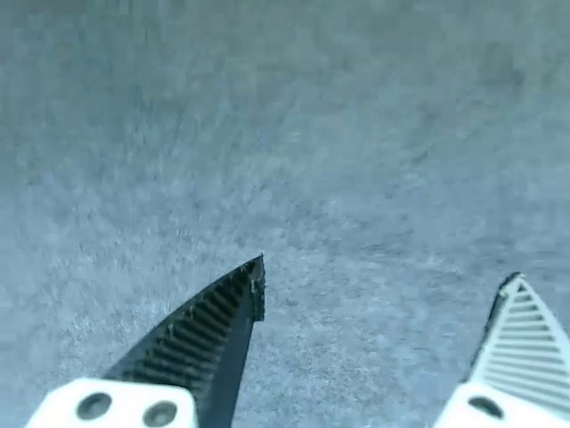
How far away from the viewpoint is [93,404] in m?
0.07

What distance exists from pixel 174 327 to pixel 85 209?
0.22 meters

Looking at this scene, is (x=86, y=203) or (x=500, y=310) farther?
(x=86, y=203)

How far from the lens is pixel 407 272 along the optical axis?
0.24 m

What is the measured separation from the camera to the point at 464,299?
231 millimetres

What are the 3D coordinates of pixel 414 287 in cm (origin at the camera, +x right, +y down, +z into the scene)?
(7.6, 4.3, 23.7)

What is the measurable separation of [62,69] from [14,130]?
2.35 inches

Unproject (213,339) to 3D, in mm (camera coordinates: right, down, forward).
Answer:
(-17, 30, 96)

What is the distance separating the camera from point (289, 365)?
0.26 m

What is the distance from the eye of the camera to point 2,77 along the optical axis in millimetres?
294

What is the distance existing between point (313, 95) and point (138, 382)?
20.0 cm

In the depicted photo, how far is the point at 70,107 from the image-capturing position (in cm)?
28.2

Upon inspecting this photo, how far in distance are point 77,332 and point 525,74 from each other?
0.33m

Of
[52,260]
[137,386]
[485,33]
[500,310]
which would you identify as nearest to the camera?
[137,386]

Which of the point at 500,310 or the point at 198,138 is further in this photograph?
the point at 198,138

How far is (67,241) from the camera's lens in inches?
11.40

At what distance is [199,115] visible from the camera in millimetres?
261

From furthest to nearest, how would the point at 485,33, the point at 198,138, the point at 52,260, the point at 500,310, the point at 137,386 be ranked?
the point at 52,260, the point at 198,138, the point at 485,33, the point at 500,310, the point at 137,386

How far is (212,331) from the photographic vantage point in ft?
0.32

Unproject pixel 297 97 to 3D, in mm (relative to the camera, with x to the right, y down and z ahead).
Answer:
(8, -71, 245)

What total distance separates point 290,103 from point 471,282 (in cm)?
14.8

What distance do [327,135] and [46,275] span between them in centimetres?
22.6

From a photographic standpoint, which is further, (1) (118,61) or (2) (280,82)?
(1) (118,61)
